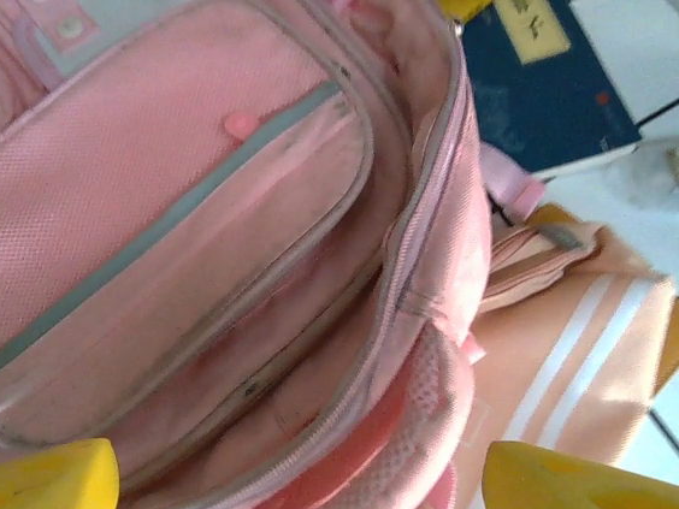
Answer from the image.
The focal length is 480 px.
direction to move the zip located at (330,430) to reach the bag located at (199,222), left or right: left
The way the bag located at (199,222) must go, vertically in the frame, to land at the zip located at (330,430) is down.
